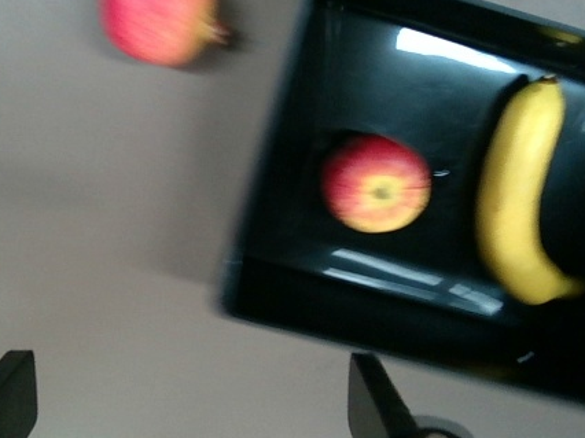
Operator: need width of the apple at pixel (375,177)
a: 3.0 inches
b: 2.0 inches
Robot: a
